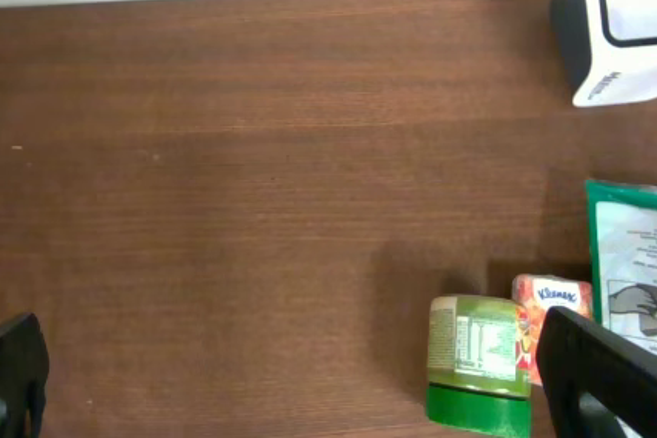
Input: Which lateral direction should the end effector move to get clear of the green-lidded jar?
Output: left
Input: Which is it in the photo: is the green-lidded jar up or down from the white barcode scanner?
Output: down
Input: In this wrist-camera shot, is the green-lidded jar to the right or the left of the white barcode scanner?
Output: left
